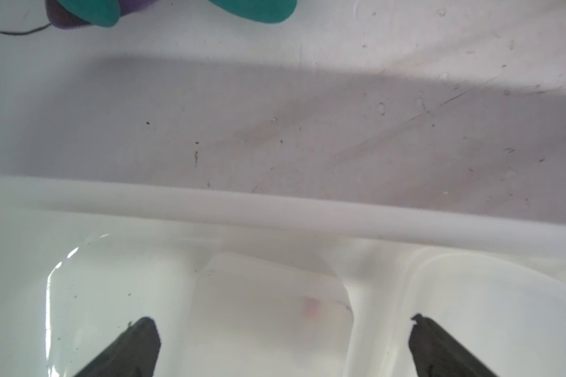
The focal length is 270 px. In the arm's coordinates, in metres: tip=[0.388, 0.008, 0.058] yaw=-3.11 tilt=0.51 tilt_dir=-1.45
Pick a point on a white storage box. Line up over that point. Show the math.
White storage box: pixel (280, 290)
Spot straight below the gripper: (293, 291)
Gap right in the image ≈ -0.007 m
Gap up in the image ≈ 0.001 m
Image right, in the arm's axes = (cos(yaw), sin(yaw)) = (cos(-3.11), sin(-3.11)) = (-1.000, -0.032)
Image up, in the arm's axes = (-sin(yaw), cos(yaw)) = (0.032, -1.000)
Move = gap right · image right + gap up · image up = -0.007 · (-1.000, -0.032) + 0.001 · (0.032, -1.000) = (0.007, -0.001) m
New position = tip + move = (0.388, 0.008) + (0.007, -0.001) = (0.395, 0.007) m
Distance to move = √(0.007² + (-0.001)²) = 0.007 m
Lined up before the move (within 0.02 m)? 0.007 < 0.02, so yes
